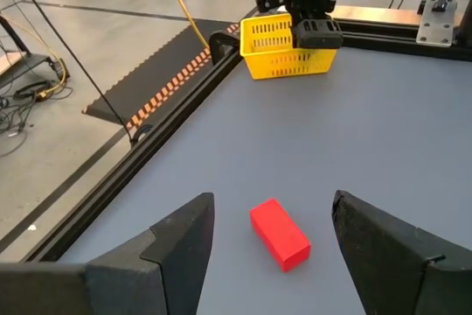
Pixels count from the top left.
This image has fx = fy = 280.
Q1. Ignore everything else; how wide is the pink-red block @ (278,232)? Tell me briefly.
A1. A grasp on the pink-red block @ (278,232) requires a jaw opening of about 0.04 meters.

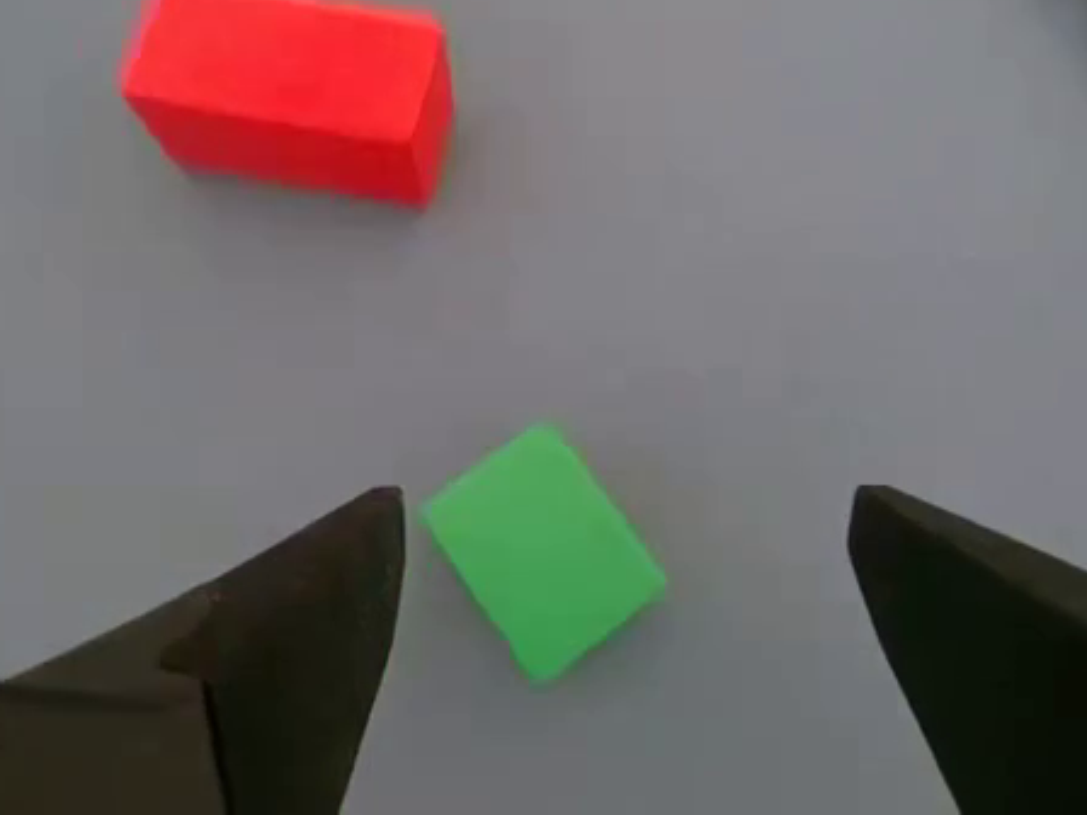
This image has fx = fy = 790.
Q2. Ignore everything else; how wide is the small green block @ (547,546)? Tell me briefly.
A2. A grasp on the small green block @ (547,546) requires a jaw opening of about 0.03 meters.

